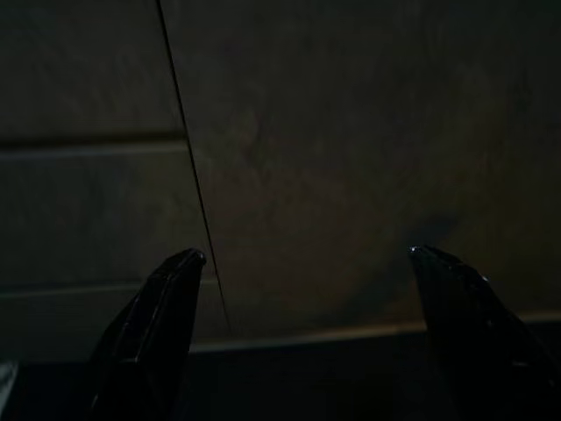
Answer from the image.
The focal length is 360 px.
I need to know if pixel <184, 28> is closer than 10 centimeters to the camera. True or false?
False.

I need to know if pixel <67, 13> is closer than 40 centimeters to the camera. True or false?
True.

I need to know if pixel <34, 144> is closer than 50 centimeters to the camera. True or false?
True.

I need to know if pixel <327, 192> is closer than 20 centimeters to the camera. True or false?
False.

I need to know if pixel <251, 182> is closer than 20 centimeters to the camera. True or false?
False.

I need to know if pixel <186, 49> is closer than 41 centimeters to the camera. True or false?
True.

